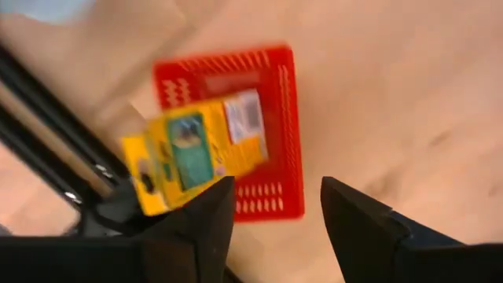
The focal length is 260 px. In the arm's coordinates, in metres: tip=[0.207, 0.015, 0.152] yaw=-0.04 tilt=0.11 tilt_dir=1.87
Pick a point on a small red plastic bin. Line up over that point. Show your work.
Small red plastic bin: pixel (200, 78)
Spot straight below the gripper: (269, 125)
Gap right in the image ~ -0.066 m
Gap up in the image ~ 0.047 m
Image right, in the arm's axes = (cos(yaw), sin(yaw)) = (cos(-0.04), sin(-0.04)) = (0.999, -0.040)
Image up, in the arm's axes = (-sin(yaw), cos(yaw)) = (0.040, 0.999)
Move = gap right * image right + gap up * image up = -0.066 * (0.999, -0.040) + 0.047 * (0.040, 0.999) = (-0.064, 0.050) m
New position = tip + move = (0.207, 0.015) + (-0.064, 0.050) = (0.143, 0.065) m
Distance to move = sqrt((-0.064)**2 + 0.050**2) = 0.081 m
Lined up already (within 0.02 m)? 0.081 >= 0.02, so no
